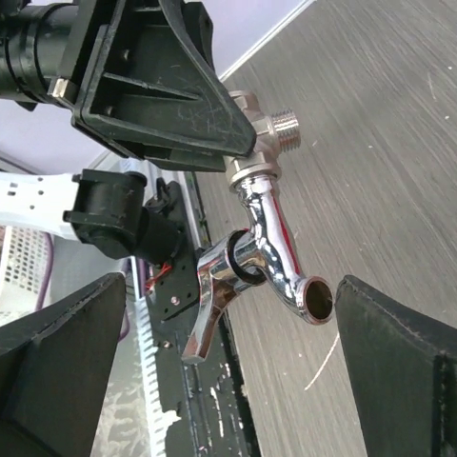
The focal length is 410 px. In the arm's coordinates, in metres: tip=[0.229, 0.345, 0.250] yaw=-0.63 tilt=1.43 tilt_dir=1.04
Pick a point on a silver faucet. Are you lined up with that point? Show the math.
Silver faucet: at (250, 259)
Spot straight below the gripper: (413, 380)
Gap right in the image ≈ -0.006 m
Gap up in the image ≈ 0.022 m
Image right, in the arm's axes = (cos(yaw), sin(yaw)) = (cos(-0.63), sin(-0.63)) = (0.808, -0.589)
Image up, in the arm's axes = (-sin(yaw), cos(yaw)) = (0.589, 0.808)
Move = gap right × image right + gap up × image up = -0.006 × (0.808, -0.589) + 0.022 × (0.589, 0.808) = (0.008, 0.021) m
Target = tip + move = (0.229, 0.345) + (0.008, 0.021) = (0.237, 0.366) m
Length of the move = √(0.008² + 0.021²) = 0.022 m
Lined up (within 0.02 m)? 0.022 ≥ 0.02, so no
